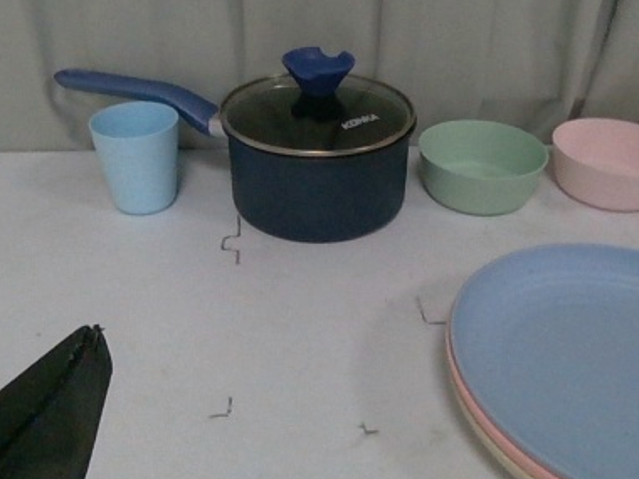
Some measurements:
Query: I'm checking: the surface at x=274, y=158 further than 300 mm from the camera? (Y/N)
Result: Y
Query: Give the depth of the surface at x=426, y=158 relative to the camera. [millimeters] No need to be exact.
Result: 619
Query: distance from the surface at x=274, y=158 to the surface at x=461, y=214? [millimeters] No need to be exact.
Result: 194
